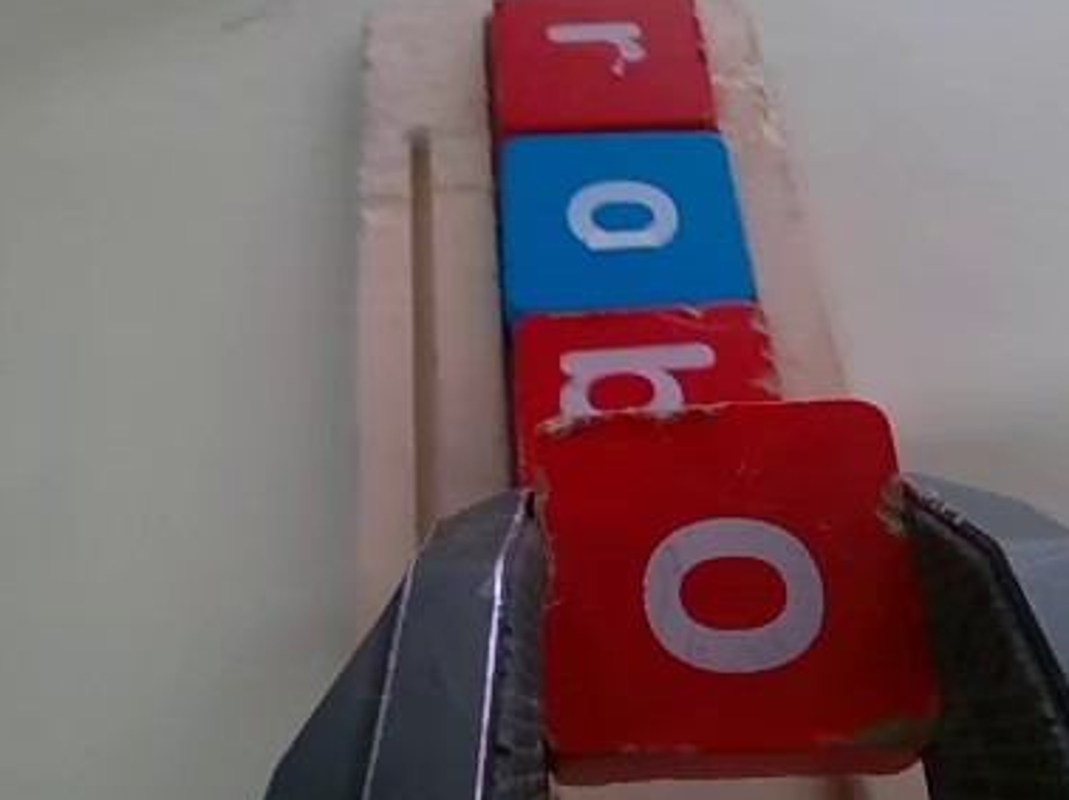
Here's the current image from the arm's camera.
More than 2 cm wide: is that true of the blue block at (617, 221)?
yes
